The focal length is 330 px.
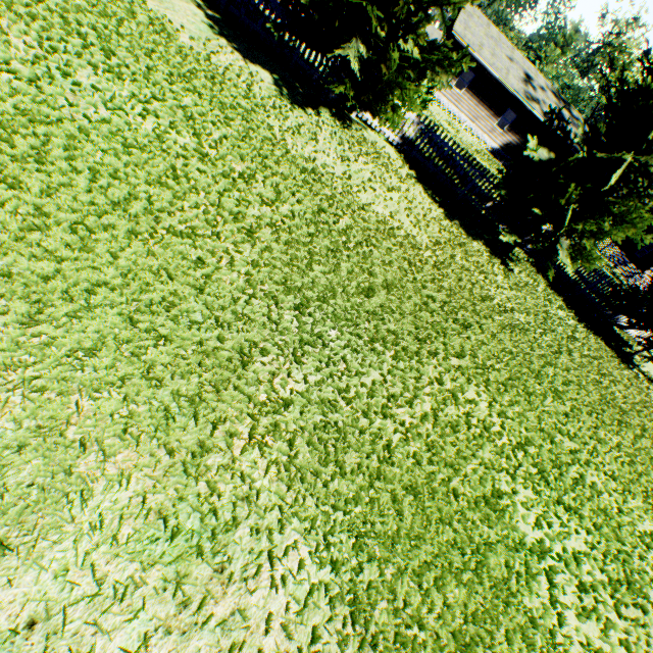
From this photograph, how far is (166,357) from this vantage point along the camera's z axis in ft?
9.42

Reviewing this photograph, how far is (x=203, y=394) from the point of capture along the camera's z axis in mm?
2811

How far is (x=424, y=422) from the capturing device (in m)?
4.18

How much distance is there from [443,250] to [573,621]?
7.12 metres

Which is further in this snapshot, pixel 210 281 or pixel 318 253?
pixel 318 253

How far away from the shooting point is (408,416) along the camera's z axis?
164 inches

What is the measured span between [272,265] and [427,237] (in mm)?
5379

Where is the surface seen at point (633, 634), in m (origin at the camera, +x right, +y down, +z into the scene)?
(3.88, 3.90, 4.14)

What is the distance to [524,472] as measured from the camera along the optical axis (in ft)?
15.8

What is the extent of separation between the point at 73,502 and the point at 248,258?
3007mm

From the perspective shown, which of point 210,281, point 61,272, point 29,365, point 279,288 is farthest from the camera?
point 279,288

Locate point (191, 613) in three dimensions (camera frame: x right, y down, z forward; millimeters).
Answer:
(-855, 1816, 2064)

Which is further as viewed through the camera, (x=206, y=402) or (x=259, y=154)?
(x=259, y=154)

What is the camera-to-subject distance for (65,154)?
3.54 m

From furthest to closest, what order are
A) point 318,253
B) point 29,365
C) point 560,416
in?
point 560,416 > point 318,253 > point 29,365

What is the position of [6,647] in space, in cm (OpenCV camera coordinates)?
(-160, 161, 164)

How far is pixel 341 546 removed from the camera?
2707 mm

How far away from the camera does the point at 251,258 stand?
4.25 m

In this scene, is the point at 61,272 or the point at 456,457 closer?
the point at 61,272

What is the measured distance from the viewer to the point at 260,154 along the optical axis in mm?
5891

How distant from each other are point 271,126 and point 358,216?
107 inches

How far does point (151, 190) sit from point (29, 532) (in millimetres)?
3574

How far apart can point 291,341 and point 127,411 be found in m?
1.75
